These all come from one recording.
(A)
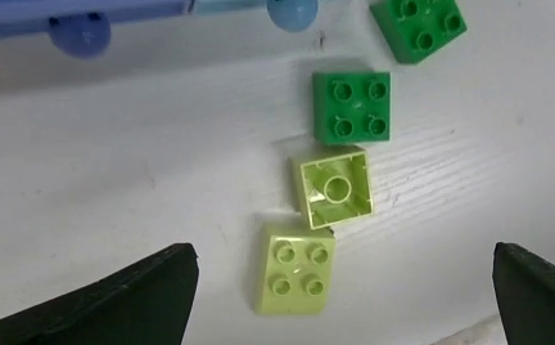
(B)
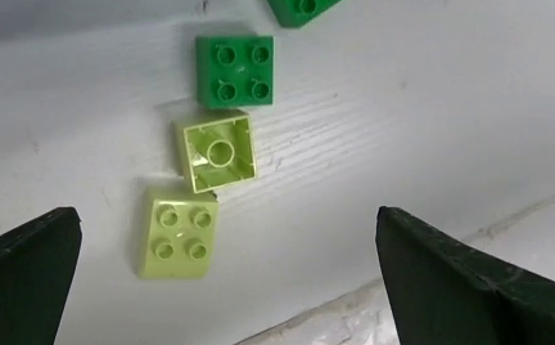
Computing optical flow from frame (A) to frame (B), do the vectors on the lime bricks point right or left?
left
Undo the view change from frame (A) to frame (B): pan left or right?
left
